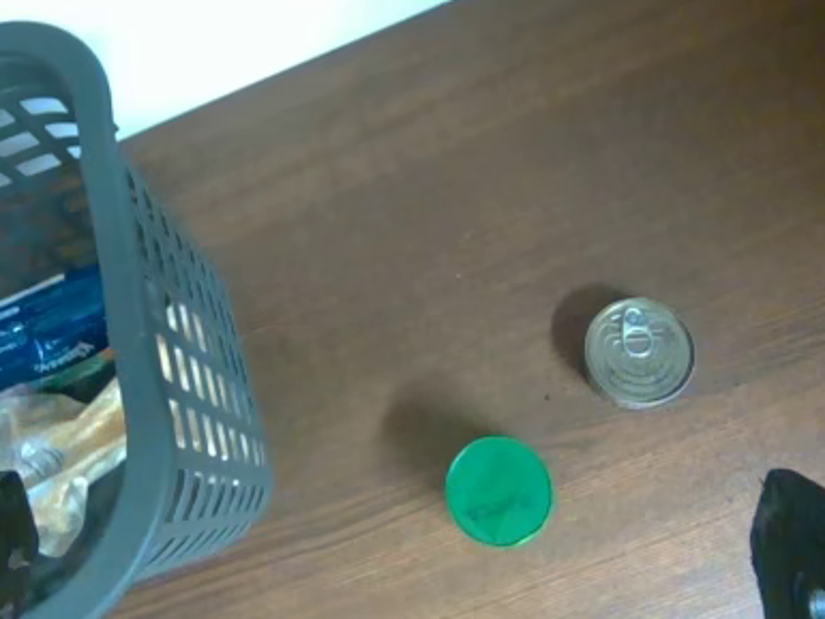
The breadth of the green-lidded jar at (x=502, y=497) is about 7 centimetres.
